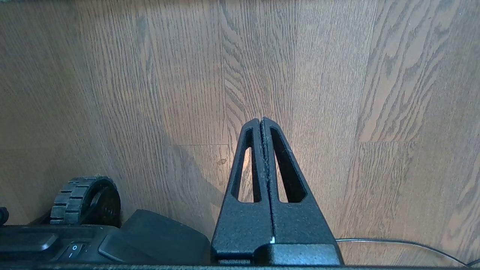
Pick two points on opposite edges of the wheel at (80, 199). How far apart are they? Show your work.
Actual size ≈ 12.2 cm
Opposite edges: (55, 199), (120, 201)
Apparent size = sqrt((120 - 55)^2 + (201 - 199)^2) = 65 px
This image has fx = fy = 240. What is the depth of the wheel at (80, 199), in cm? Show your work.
Depth = focal length * actual size / apparent size = 240 * 12.2 / 65 = 45.0 cm
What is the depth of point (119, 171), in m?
0.52
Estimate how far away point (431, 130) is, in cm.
45.9
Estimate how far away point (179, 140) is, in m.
0.49
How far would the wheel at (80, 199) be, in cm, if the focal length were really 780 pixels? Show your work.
Depth = focal length * actual size / apparent size = 780 * 12.2 / 65 = 146.4 cm
